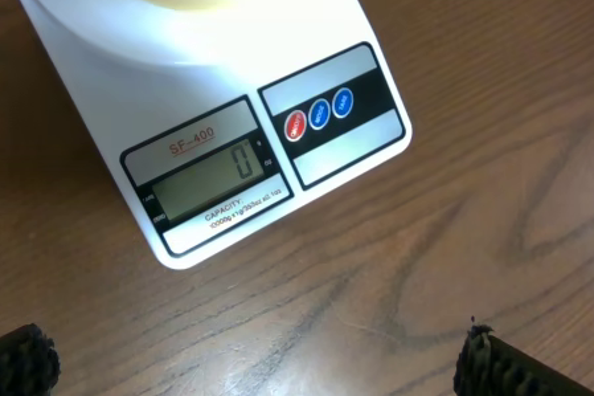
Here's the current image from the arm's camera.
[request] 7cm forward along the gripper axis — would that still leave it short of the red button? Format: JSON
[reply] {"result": true}
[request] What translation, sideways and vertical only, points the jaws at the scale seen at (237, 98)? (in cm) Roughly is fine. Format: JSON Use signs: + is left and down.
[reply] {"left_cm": 1, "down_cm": -3}
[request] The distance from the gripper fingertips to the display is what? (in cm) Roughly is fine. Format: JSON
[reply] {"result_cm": 12}
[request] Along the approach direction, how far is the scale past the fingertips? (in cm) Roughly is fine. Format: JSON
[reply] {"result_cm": 14}
